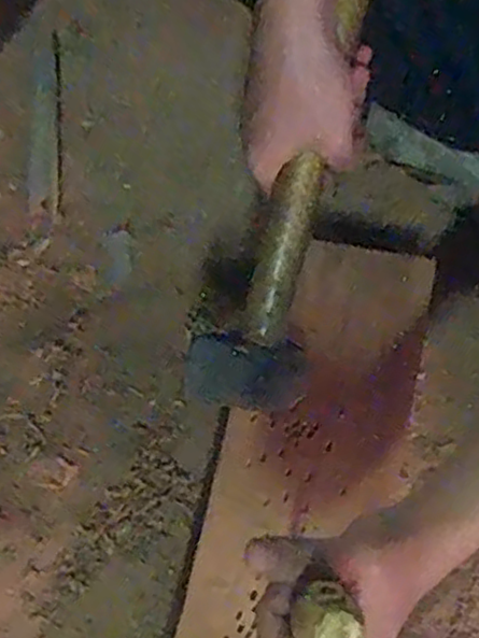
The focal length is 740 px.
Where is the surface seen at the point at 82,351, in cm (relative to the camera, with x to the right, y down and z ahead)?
(-12.8, 2.7, 59.5)

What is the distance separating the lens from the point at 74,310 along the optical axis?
61.6 centimetres

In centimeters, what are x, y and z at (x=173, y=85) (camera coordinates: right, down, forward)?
(-5.9, -20.1, 67.7)

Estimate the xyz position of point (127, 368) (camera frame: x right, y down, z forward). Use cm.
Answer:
(-9.0, 4.1, 58.7)

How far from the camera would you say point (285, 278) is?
46.6 cm

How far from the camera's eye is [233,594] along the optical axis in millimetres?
465

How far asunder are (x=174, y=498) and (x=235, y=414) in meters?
0.096

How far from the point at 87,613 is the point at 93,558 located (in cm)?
4.0

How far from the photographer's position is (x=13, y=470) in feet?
1.801

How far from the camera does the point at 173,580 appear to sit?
0.534 meters

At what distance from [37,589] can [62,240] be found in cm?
29.5

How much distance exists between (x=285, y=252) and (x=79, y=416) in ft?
0.724

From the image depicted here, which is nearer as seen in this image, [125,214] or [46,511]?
[46,511]

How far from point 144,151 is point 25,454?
28.5cm

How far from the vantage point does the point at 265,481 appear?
1.604ft

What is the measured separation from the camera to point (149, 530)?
53.7 cm

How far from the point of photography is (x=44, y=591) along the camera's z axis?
51.6cm

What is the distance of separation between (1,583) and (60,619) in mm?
50

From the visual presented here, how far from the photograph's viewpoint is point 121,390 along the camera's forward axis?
0.578 m
